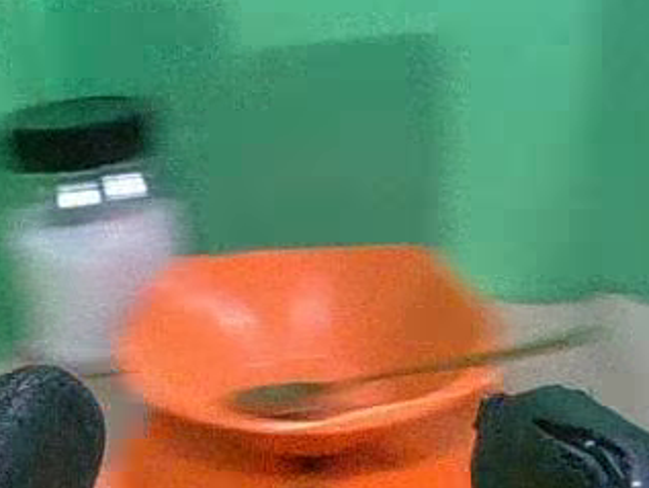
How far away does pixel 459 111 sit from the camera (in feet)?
1.768

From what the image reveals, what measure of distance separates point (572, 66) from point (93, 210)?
0.960ft

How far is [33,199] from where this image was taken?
18.96 inches

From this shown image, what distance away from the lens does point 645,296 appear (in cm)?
56.7

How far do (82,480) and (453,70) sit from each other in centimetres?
46.9

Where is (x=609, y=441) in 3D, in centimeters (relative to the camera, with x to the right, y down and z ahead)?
(2.7, 1.9, 8.1)

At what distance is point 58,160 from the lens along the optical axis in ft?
1.521

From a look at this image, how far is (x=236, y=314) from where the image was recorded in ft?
1.593

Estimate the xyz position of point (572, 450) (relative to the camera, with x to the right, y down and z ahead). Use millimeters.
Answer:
(24, 20, 83)

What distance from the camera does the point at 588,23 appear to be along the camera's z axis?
20.34 inches

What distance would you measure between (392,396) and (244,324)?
4.23 inches

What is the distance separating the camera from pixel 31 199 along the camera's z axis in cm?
48.1

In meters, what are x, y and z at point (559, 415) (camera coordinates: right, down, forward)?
(0.024, 0.018, 0.089)

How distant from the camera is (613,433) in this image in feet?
0.272

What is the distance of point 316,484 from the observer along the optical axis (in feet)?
1.245

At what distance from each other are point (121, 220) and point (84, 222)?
22mm
